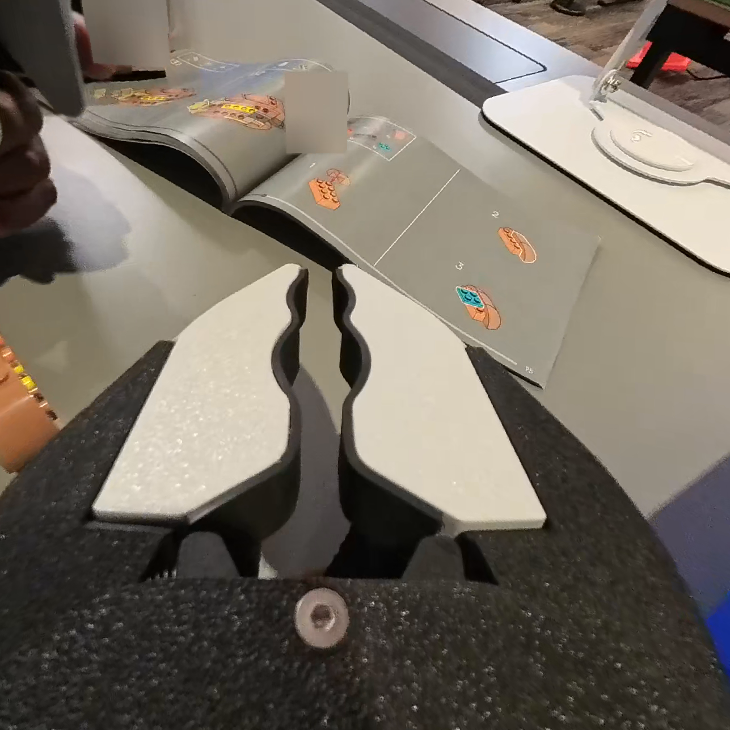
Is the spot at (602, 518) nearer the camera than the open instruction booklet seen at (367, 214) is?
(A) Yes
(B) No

(A)

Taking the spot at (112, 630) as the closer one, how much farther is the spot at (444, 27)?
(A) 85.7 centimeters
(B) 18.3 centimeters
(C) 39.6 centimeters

(C)

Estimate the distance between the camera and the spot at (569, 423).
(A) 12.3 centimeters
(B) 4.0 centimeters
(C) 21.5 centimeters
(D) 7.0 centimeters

(C)

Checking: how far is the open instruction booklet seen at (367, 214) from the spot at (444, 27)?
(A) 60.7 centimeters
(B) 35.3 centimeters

(B)

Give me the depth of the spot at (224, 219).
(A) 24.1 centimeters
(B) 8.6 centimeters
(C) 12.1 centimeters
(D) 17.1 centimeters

(A)

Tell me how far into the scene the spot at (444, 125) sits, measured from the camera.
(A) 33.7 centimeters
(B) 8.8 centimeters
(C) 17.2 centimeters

(A)

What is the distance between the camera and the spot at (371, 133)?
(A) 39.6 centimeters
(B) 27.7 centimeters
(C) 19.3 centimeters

(B)

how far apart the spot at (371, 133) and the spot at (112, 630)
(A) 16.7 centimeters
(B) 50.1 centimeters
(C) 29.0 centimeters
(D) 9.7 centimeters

(C)

